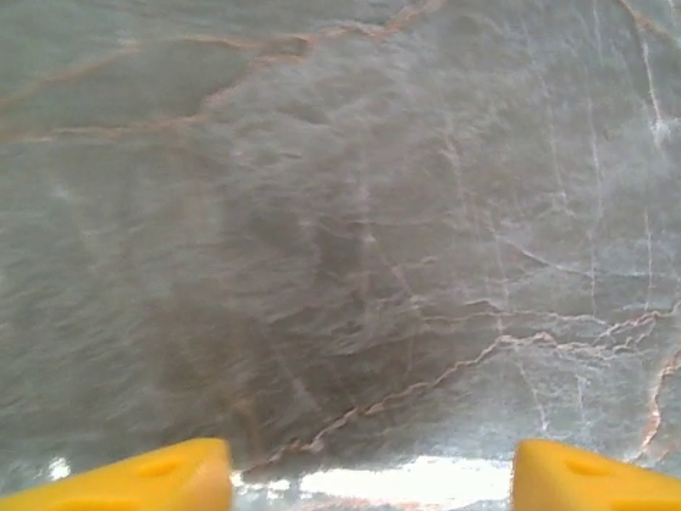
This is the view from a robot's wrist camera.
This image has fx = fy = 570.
Question: What depth does the camera see the surface at (544, 39) at? Answer in inches.
Answer: 5.0 inches

Question: Estimate how far from the lens the surface at (193, 364) is. Answer in inches.
Answer: 4.9 inches

Question: Quick one: depth of the surface at (516, 267)? Answer in inches.
Answer: 5.1 inches

Question: The surface at (241, 182) — depth? Answer in inches.
Answer: 4.8 inches

